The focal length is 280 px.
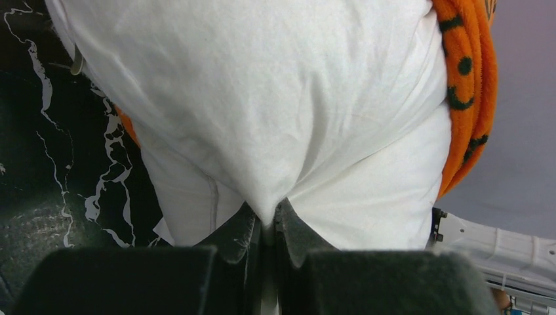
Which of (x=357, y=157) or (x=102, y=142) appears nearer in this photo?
(x=357, y=157)

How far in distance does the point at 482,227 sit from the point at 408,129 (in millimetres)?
453

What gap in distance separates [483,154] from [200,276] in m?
0.864

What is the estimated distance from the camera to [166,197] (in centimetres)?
15.0

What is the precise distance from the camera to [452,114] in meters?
0.206

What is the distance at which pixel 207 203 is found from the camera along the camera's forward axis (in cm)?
14.2

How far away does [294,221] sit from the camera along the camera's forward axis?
0.326ft

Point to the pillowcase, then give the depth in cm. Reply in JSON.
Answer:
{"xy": [367, 85], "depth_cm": 14.3}

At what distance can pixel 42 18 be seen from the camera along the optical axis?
200 mm

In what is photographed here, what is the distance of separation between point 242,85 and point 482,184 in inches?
32.68

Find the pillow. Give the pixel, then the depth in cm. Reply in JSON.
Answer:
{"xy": [262, 98], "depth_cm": 12.1}

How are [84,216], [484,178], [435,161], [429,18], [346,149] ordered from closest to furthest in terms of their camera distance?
[346,149]
[429,18]
[435,161]
[84,216]
[484,178]

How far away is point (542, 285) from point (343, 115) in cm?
84.6

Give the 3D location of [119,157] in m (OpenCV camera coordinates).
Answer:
(-0.133, -0.003, 0.243)

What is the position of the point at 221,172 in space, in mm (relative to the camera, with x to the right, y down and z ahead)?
(-22, 5, 124)

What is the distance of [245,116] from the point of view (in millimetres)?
119

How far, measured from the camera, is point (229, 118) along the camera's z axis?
11.8 cm

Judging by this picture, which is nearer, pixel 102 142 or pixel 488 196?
pixel 102 142

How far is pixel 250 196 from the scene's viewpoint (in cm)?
11.8
